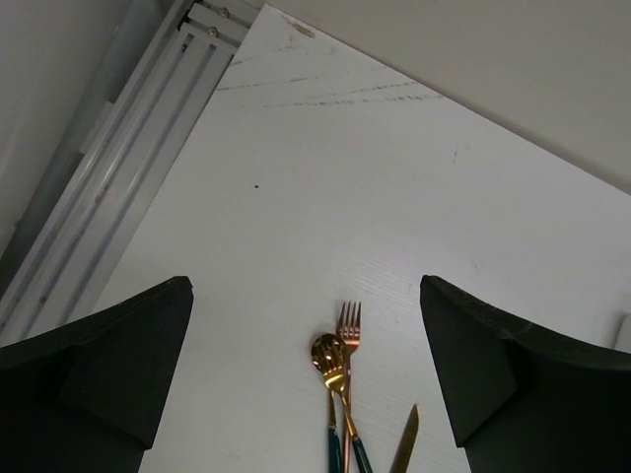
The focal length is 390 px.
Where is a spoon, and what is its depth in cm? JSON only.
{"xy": [328, 352], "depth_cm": 41.4}
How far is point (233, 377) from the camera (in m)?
0.415
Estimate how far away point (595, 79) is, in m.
0.372
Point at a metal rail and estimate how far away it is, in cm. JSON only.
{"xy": [108, 177], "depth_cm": 44.1}
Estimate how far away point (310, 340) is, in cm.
43.0
